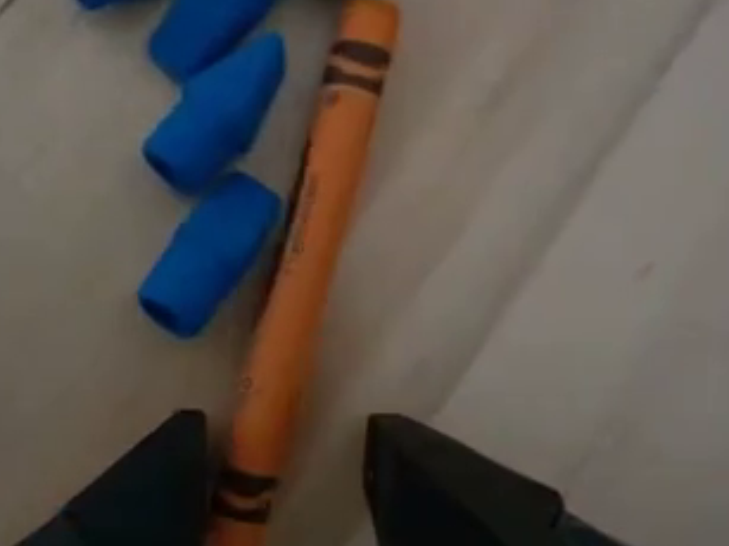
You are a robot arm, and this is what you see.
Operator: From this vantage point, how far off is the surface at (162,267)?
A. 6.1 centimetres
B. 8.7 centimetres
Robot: B
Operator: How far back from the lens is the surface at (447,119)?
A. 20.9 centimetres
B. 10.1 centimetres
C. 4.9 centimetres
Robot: B
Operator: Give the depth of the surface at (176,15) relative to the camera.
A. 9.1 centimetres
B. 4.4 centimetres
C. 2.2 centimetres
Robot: A
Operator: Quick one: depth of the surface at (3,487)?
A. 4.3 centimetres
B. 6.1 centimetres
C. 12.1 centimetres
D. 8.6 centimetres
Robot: D
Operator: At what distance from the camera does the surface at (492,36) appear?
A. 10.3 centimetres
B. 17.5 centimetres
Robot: A
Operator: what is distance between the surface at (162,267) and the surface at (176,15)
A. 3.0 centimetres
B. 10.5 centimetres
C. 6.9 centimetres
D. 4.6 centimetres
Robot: A
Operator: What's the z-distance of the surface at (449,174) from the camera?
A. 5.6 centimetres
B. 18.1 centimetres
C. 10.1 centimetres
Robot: C
